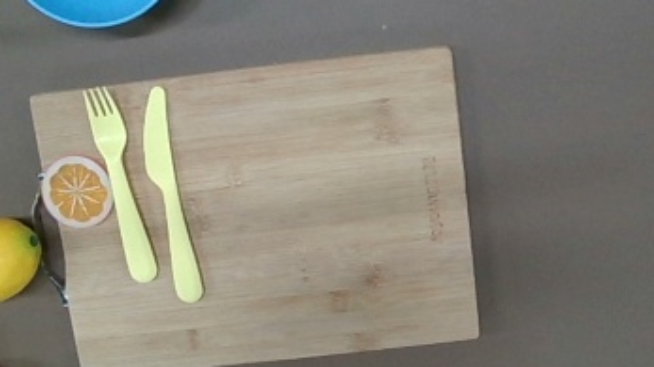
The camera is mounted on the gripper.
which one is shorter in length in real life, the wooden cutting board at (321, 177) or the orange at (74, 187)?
the orange

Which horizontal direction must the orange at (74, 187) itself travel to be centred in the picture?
right

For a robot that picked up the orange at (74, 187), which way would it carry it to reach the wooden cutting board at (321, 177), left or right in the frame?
right

